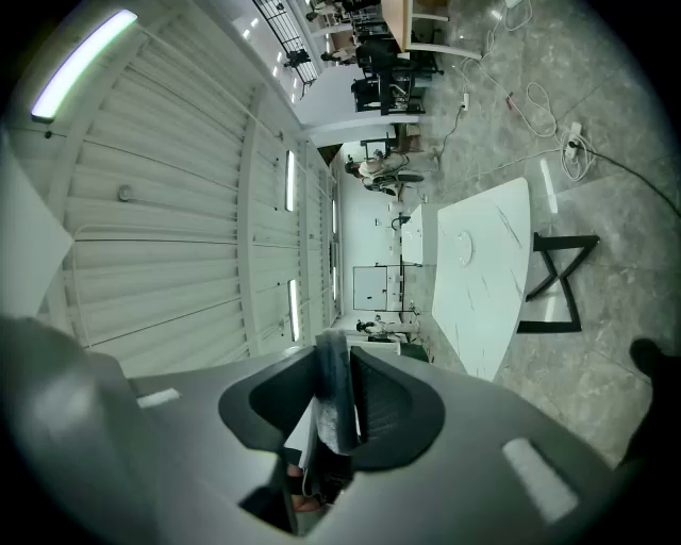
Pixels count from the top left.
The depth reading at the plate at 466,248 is 0.64 m.
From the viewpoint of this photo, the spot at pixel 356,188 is 5.50 m away.
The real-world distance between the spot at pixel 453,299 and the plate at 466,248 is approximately 0.30 m.
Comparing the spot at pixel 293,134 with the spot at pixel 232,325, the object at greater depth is the spot at pixel 293,134.
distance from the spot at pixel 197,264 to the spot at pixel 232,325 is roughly 0.98 m
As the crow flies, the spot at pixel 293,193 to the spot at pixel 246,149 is 1.78 m.
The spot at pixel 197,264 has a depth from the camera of 1.50 m.
